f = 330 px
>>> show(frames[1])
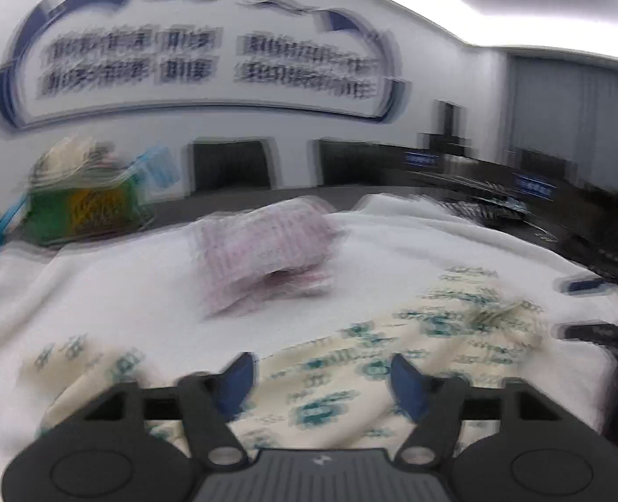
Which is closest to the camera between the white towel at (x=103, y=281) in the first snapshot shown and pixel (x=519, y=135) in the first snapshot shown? the white towel at (x=103, y=281) in the first snapshot shown
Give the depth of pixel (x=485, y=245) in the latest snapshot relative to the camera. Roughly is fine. roughly 25in
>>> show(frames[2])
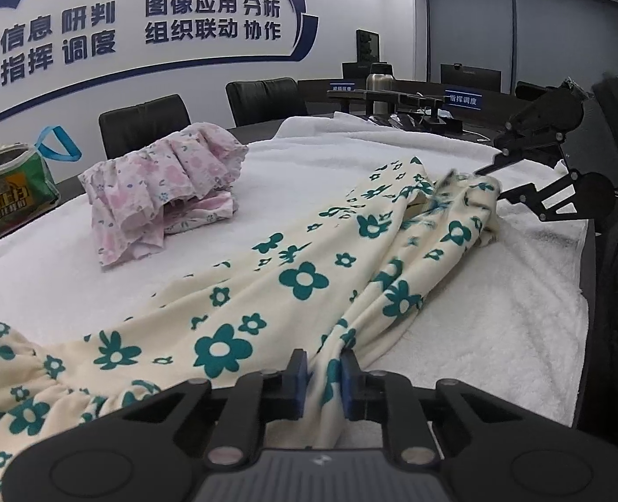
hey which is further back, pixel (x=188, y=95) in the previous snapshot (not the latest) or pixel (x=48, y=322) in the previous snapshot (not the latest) pixel (x=188, y=95) in the previous snapshot (not the latest)
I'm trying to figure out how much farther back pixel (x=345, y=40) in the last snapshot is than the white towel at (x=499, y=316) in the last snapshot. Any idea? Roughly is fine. roughly 127in
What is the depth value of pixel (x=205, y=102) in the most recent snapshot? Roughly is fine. roughly 103in
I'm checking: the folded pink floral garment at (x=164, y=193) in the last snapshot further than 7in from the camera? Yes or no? yes
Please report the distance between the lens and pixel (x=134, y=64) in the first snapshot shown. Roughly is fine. roughly 77in
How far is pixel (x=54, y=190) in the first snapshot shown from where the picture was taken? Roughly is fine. roughly 20in
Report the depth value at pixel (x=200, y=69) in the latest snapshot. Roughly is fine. roughly 96in
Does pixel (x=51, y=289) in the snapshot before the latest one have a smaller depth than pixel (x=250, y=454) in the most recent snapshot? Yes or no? no
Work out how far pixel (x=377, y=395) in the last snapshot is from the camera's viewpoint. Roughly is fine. roughly 4in
